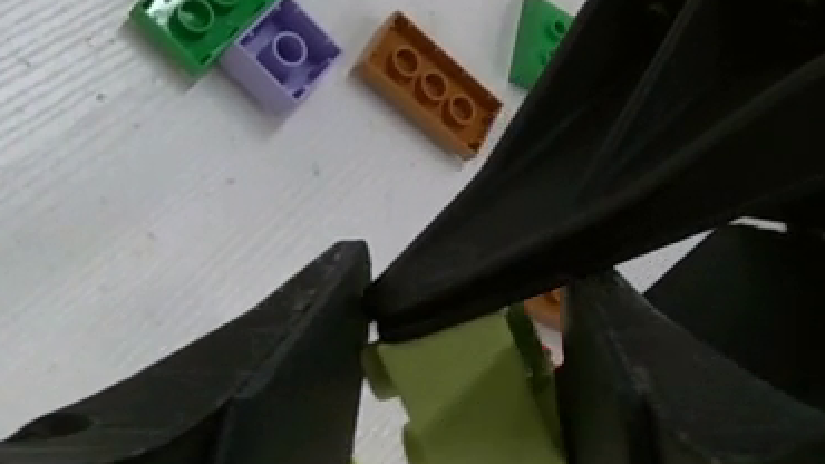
Input: If a reach ended at the purple brick located at [282, 54] instead of the orange brick located at [406, 65], which way must the arm go to fix it, left or right?
Output: right
Input: If the arm must grab whichever item is horizontally nearer the right edge of the image, which does it take, the orange brick located at [406, 65] or the purple brick located at [282, 54]?
Output: the orange brick
